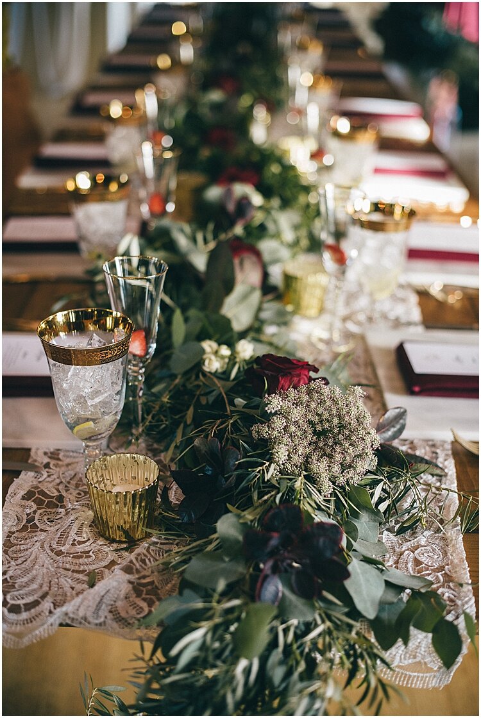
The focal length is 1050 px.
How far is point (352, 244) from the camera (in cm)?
124.4
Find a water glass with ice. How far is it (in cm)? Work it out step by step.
Position in the image: (88, 371)
Edge pixels: (84, 309), (94, 459)
Apparent size = sqrt((94 - 84)^2 + (459 - 309)^2) = 150 px
Real size ≈ 13.1 cm
Distance = focal length * real size / apparent size = 1050 * 13.1 / 150 = 91.7 cm
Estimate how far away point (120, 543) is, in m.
0.890
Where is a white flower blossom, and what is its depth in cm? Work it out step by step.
Position in the image: (319, 434)
Edge pixels: (266, 410), (376, 458)
Apparent size = sqrt((376 - 266)^2 + (458 - 410)^2) = 120 px
Real size ≈ 9.9 cm
Distance = focal length * real size / apparent size = 1050 * 9.9 / 120 = 86.6 cm
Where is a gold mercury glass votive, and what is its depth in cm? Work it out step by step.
Position in the image: (124, 495)
Edge pixels: (122, 454), (125, 540)
Apparent size = sqrt((125 - 122)^2 + (540 - 454)^2) = 86 px
Real size ≈ 7.3 cm
Distance = focal length * real size / apparent size = 1050 * 7.3 / 86 = 89.1 cm
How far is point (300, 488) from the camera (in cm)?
84.5
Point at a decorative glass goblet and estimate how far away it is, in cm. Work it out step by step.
Position in the image: (144, 315)
Edge pixels: (136, 257), (138, 445)
Apparent size = sqrt((138 - 136)^2 + (445 - 257)^2) = 188 px
Real size ≈ 18.1 cm
Distance = focal length * real size / apparent size = 1050 * 18.1 / 188 = 101.1 cm
